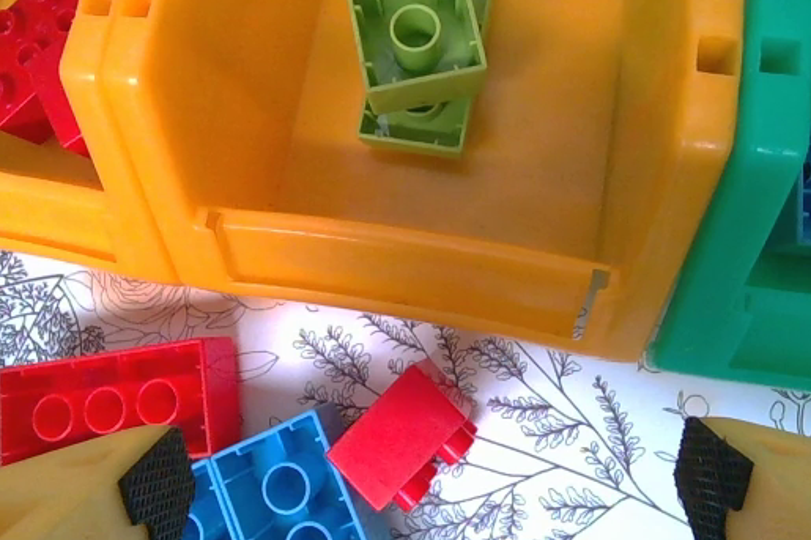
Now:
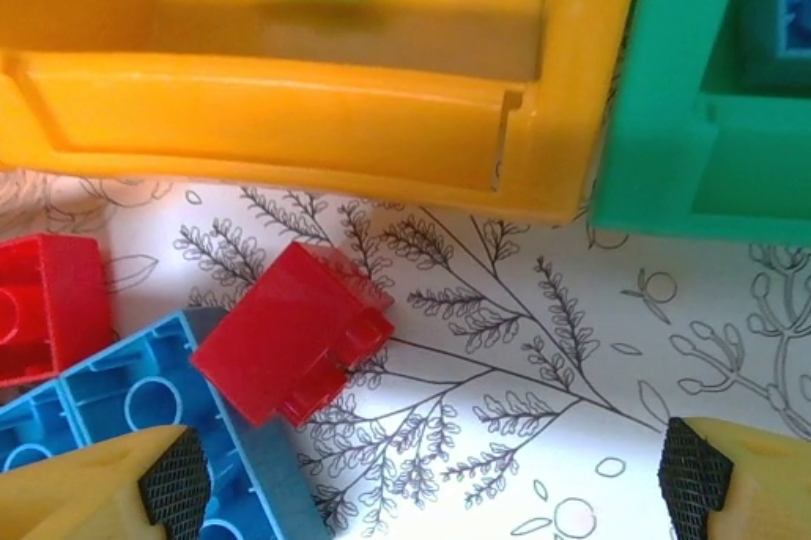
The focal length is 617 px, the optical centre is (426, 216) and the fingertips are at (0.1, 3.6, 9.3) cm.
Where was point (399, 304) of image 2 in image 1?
[480, 407]
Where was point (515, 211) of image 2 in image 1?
[590, 356]
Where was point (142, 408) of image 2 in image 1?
[275, 487]
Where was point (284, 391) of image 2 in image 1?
[400, 484]
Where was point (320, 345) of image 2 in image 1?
[430, 449]
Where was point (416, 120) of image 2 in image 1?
[520, 283]
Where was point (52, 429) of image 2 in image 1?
[198, 496]
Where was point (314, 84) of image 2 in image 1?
[445, 251]
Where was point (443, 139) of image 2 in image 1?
[541, 298]
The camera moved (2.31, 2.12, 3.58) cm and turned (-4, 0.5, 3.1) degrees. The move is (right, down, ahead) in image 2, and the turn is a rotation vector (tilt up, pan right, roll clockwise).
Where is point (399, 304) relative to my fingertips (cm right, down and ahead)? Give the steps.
Match in image 1: (480, 407)
Lens distortion: small
Without the rotation = (480, 407) rotated by (4, -0.5, -3.1) degrees = (483, 358)
Disparity in x = 483 - 399 = 84 px
Pixels from centre = 483 - 426 = 57 px
Depth = (focal length * move right - pixels from centre * move ahead) / disparity = (617 * 2.31 - 57 * 3.58) / 84 = (1425.27 - 204.06) / 84 = 1221.21 / 84 = 14.5 cm
Right of the camera = (x - centre x) * depth / focal length = (399 - 426) * 14.5 / 617 = -0.6 cm
Down from the camera = (y - centre y) * depth / focal length = (304 - 216) * 14.5 / 617 = 2.1 cm
Offset = (right, down, depth) - fingertips = (-0.6, 2.1, 14.5) - (0.1, 3.6, 9.3) = (-0.7, -1.5, 5.2) cm
Between the fingers? no
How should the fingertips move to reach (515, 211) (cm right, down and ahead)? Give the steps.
Match in image 1: (590, 356)
Lens distortion: small
Without the rotation = (590, 356) rotated by (4, -0.5, -3.1) degrees = (588, 302)
Disparity in y = 302 - 211 = 91 px
Pixels from centre = 302 - 216 = 86 px
Depth = (focal length * move down - pixels from centre * move ahead) / disparity = (617 * 2.12 - 86 * 3.58) / 91 = (1308.04 - 307.88) / 91 = 1000.16 / 91 = 11.0 cm
Right of the camera = (x - centre x) * depth / focal length = (515 - 426) * 11.0 / 617 = 1.6 cm
Down from the camera = (y - centre y) * depth / focal length = (211 - 216) * 11.0 / 617 = -0.1 cm
Offset = (right, down, depth) - fingertips = (1.6, -0.1, 11.0) - (0.1, 3.6, 9.3) = (1.5, -3.7, 1.7) cm
Between the fingers? no
